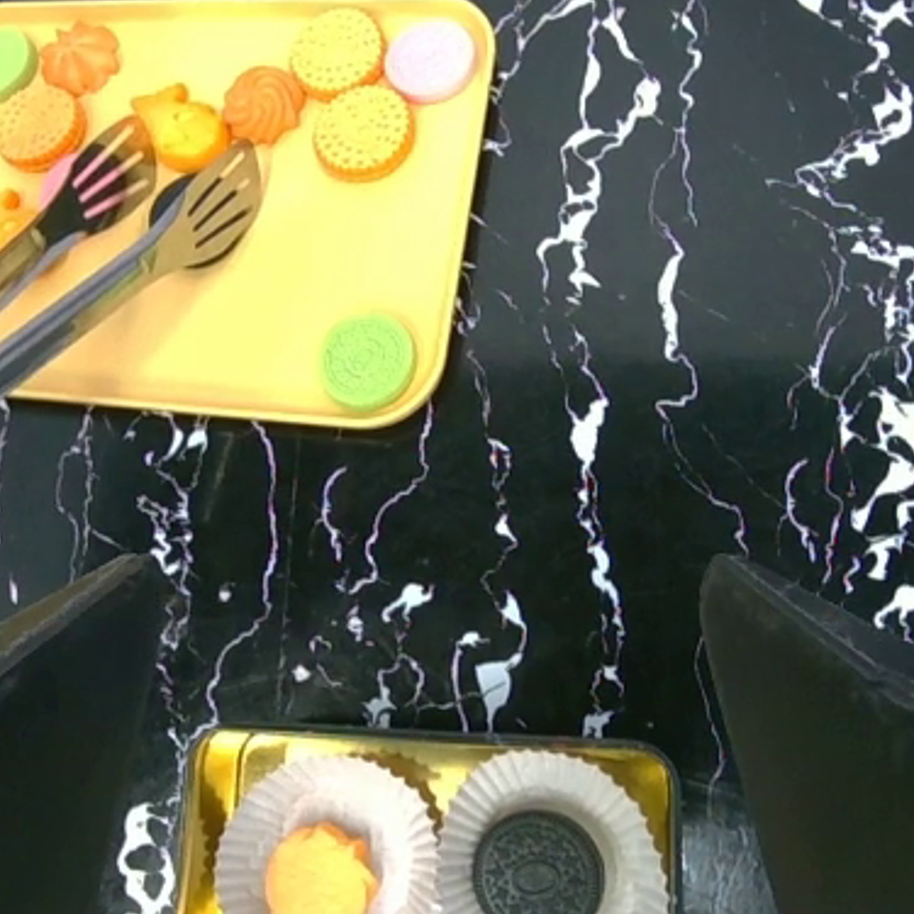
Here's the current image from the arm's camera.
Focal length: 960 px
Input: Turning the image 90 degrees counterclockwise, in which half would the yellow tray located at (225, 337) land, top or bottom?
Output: bottom
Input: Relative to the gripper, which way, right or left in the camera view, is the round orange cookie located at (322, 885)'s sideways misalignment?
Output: left
